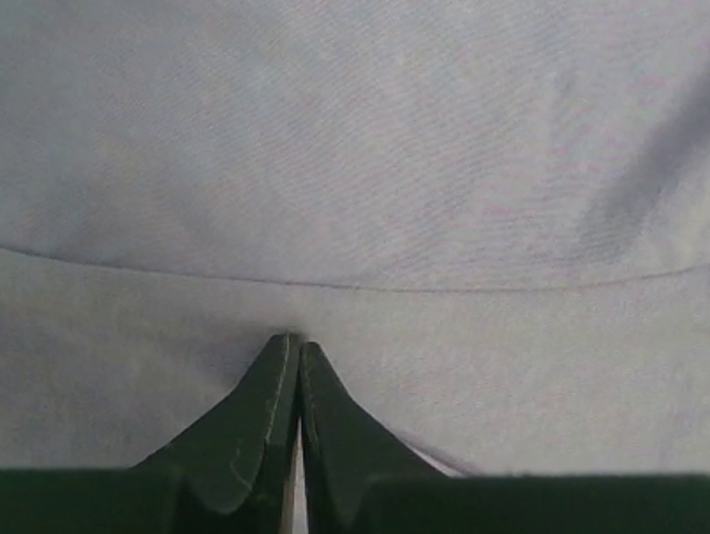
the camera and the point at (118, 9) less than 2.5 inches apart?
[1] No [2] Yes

[1] No

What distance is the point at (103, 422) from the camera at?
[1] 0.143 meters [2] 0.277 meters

[1] 0.143 meters

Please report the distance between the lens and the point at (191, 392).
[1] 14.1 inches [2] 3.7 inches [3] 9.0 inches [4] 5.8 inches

[4] 5.8 inches

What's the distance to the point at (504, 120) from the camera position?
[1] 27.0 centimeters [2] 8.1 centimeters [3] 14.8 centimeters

[3] 14.8 centimeters

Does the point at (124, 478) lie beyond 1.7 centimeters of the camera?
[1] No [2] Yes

[2] Yes

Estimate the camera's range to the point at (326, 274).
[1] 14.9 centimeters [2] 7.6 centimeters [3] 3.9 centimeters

[1] 14.9 centimeters

